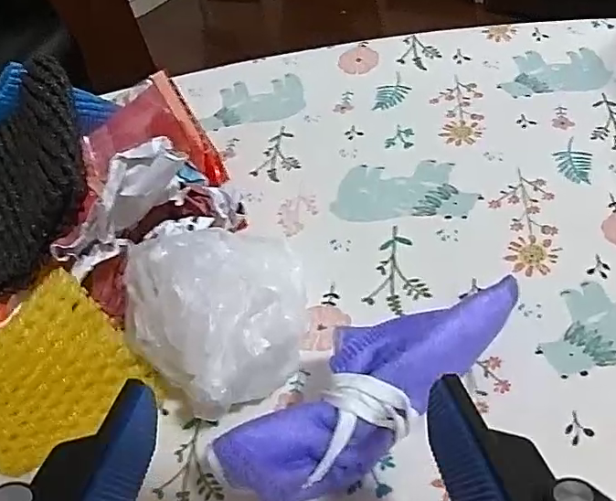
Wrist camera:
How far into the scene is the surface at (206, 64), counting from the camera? 1.530 m.
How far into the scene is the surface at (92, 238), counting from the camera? 0.191 m.
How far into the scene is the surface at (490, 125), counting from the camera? 0.262 m.
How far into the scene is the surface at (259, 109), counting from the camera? 0.316 m.
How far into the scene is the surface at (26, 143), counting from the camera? 0.221 m.
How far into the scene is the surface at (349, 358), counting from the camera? 0.155 m.
